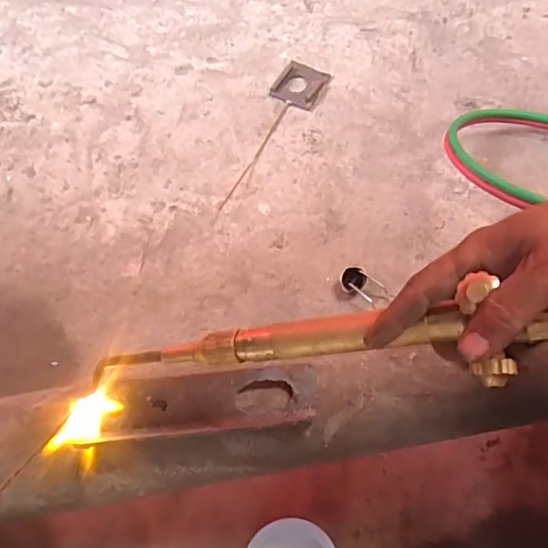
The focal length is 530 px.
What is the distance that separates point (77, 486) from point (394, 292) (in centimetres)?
48.1

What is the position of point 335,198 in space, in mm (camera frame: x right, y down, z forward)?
(100, -121, 856)

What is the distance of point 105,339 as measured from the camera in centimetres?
74.0

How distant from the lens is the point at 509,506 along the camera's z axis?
2.048 ft

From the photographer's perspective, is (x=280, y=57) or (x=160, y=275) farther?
(x=280, y=57)

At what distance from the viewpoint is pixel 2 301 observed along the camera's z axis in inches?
31.11

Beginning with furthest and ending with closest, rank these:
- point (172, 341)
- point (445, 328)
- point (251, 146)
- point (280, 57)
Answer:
point (280, 57)
point (251, 146)
point (172, 341)
point (445, 328)

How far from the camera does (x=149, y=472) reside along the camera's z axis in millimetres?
468

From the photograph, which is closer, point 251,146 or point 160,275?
point 160,275

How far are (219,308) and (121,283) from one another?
0.153 metres

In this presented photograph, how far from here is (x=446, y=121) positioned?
923mm

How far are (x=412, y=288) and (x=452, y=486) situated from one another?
17.32 inches

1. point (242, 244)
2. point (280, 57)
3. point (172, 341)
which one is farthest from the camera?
point (280, 57)

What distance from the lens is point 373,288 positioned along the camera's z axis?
771 millimetres

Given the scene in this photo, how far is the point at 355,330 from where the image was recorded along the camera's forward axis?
342mm

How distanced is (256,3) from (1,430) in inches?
37.14

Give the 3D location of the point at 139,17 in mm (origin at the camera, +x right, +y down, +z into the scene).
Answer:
(-264, -509, 1081)

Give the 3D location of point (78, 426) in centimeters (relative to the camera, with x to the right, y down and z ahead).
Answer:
(-16.6, 13.1, 46.2)

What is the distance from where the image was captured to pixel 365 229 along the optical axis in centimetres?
82.1

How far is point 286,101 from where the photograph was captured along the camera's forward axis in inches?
37.58

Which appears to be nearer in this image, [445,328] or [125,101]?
[445,328]

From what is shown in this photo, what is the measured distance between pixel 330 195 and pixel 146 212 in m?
0.294

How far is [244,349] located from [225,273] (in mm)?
425
